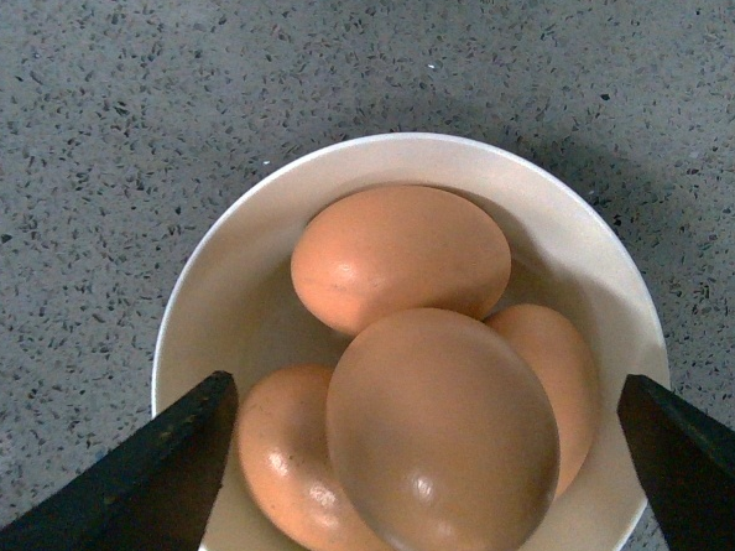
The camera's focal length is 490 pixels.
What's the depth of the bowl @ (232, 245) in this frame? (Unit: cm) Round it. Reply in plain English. It's 12 centimetres away.
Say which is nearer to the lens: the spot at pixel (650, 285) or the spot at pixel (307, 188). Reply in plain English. I'd say the spot at pixel (307, 188).
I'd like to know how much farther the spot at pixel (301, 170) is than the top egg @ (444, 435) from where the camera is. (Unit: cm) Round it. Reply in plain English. Just about 3 centimetres.
